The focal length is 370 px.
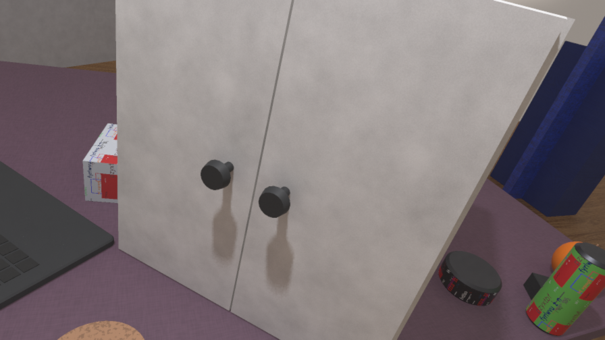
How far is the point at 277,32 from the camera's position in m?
0.280

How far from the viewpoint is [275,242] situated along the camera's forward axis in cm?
36.0

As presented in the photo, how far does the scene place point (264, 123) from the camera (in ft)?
1.031

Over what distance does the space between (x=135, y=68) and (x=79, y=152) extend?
0.375 m

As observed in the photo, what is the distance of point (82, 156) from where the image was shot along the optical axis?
627 mm

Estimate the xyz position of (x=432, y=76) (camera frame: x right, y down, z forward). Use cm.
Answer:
(8.8, -6.3, 24.8)

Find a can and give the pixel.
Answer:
(568, 289)

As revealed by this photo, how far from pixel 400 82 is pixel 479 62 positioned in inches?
2.01

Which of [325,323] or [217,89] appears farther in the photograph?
[325,323]

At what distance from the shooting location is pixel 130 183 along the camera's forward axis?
413 millimetres

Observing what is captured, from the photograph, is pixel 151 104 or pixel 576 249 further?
pixel 576 249

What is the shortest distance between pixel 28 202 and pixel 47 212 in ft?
0.110

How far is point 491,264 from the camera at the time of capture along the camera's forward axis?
0.635 metres

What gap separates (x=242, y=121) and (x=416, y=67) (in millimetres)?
152

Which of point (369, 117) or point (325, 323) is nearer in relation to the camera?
point (369, 117)

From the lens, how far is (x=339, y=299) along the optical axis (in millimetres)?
355

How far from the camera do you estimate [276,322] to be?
0.402 metres

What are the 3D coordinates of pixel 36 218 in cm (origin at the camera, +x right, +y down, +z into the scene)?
(-34.0, 6.2, 46.9)
